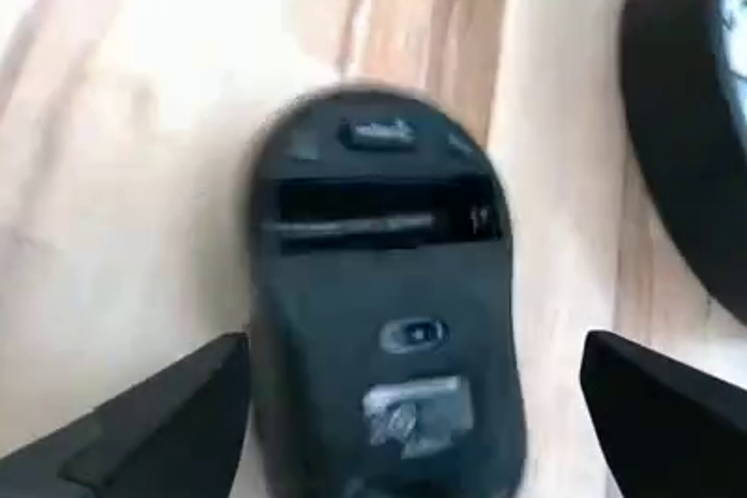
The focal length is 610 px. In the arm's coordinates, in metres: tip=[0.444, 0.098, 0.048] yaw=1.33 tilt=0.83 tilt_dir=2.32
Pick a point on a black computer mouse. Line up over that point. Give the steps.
Black computer mouse: at (390, 407)
Going straight down, the gripper lands at: (375, 369)
Error right in the picture ≈ 0.004 m
Error up in the picture ≈ -0.007 m
Picture right, in the arm's axes = (cos(yaw), sin(yaw)) = (cos(1.33), sin(1.33)) = (0.238, 0.971)
Picture up, in the arm's axes = (-sin(yaw), cos(yaw)) = (-0.971, 0.238)
Move = error right · picture right + error up · picture up = 0.004 · (0.238, 0.971) + (-0.007) · (-0.971, 0.238) = (0.008, 0.002) m
Target = tip + move = (0.444, 0.098) + (0.008, 0.002) = (0.452, 0.100) m
Distance to move = √(0.008² + 0.002²) = 0.008 m
Lined up before the move (within 0.02 m)? 0.008 < 0.02, so yes
